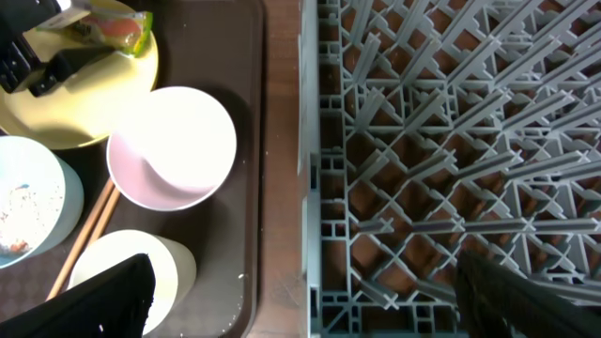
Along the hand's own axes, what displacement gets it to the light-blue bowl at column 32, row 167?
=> left 26.2 centimetres, down 5.2 centimetres, forward 19.6 centimetres
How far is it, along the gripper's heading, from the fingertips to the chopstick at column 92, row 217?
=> approx. 18.3 centimetres
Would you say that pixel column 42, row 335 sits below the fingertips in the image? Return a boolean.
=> true
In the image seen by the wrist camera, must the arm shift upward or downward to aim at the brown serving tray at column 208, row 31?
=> up
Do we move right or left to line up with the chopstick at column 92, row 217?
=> left
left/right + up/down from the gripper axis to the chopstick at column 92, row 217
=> left 20.8 centimetres, down 10.1 centimetres
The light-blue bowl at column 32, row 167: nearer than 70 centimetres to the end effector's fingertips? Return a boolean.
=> true
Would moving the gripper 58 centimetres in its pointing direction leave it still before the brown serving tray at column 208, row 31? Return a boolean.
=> false
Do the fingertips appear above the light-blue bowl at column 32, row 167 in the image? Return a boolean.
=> false
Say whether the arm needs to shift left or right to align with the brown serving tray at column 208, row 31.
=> left
